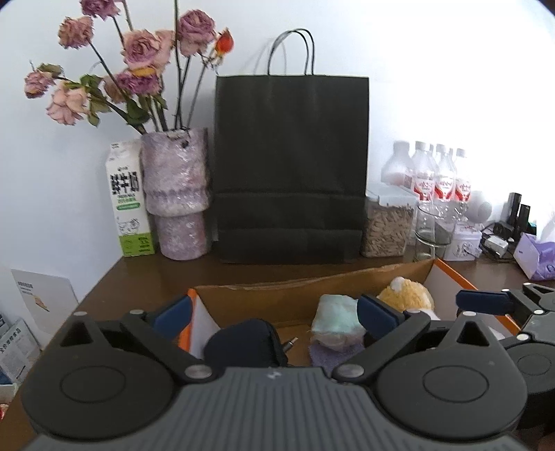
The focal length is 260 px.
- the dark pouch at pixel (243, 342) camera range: 20.5 cm
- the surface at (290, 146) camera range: 40.1 cm
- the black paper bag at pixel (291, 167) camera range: 41.1 cm
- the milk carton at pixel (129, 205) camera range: 44.4 cm
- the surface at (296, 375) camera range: 5.7 cm
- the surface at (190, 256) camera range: 47.4 cm
